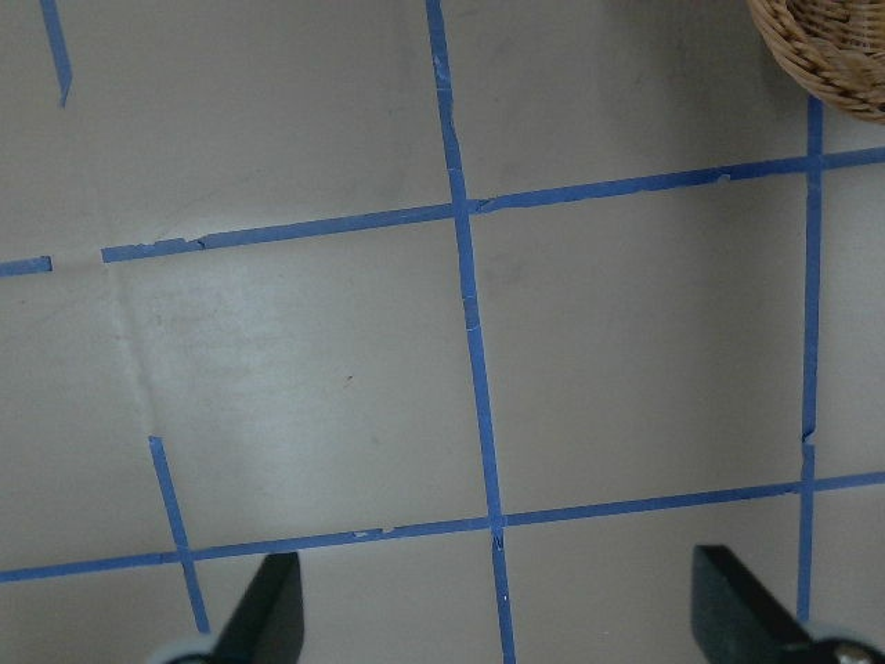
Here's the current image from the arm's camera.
The arm's lateral step to align the jaws with the basket at (x=849, y=72) is 0.208 metres to the right.
From where the picture was taken, the basket at (x=849, y=72) is about 0.349 metres away.
Measured in the wrist cam image, the basket at (x=849, y=72)'s vertical distance from the end effector's aim line is 0.177 metres up.
